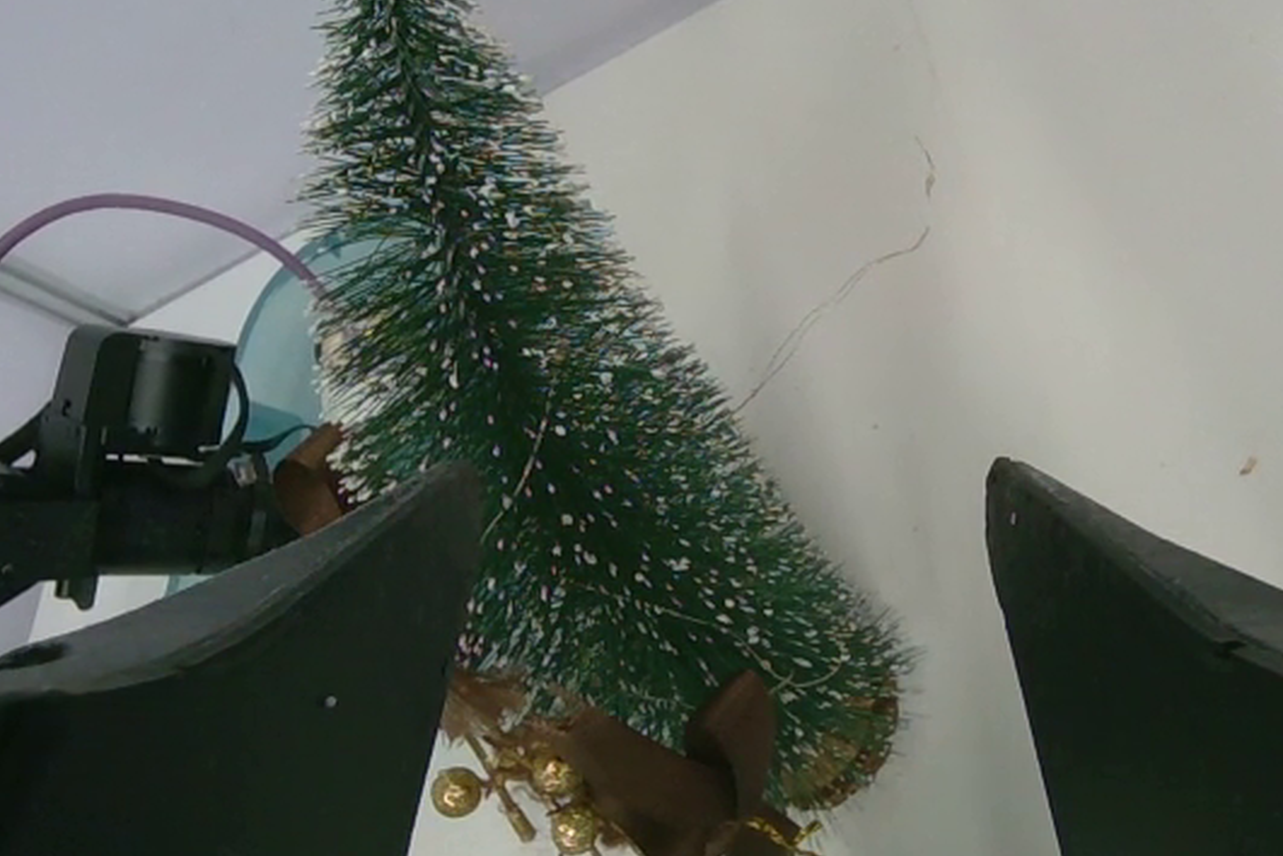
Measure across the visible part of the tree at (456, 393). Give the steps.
Actual span ≈ 7.7 cm
Edge pixels: (345, 466), (634, 278)
Span in the image = √((634 − 345)² + (466 − 278)²) = 345 px
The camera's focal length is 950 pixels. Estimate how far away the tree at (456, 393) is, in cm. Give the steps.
Depth = focal length × actual span / span in the image = 950 × 7.7 / 345 = 21.2 cm
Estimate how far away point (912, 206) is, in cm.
56.5
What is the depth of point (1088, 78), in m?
0.54
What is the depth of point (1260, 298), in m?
0.45
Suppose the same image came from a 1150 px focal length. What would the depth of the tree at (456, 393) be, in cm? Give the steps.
Depth = focal length × actual span / span in the image = 1150 × 7.7 / 345 = 25.7 cm
